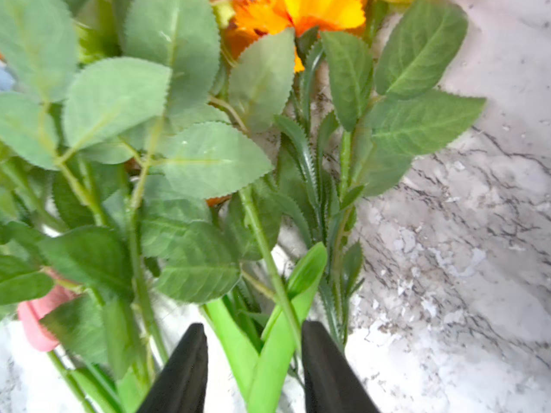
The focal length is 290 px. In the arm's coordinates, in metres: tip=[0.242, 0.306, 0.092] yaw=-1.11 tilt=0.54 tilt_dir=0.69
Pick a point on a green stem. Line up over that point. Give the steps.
Green stem: at (252, 215)
Going straight down, the gripper lands at: (264, 286)
Error right in the picture: about -0.004 m
Error up in the picture: about 0.037 m
Picture right, in the arm's axes = (cos(yaw), sin(yaw)) = (cos(-1.11), sin(-1.11)) = (0.445, -0.896)
Picture up, in the arm's axes = (-sin(yaw), cos(yaw)) = (0.896, 0.445)
Move = error right * picture right + error up * picture up = -0.004 * (0.445, -0.896) + 0.037 * (0.896, 0.445) = (0.031, 0.020) m
Goal = tip + move = (0.242, 0.306) + (0.031, 0.020) = (0.273, 0.326) m
Length of the move = sqrt(0.031^2 + 0.020^2) = 0.037 m
Lined up before the move (within 0.02 m)? 0.037 >= 0.02, so no
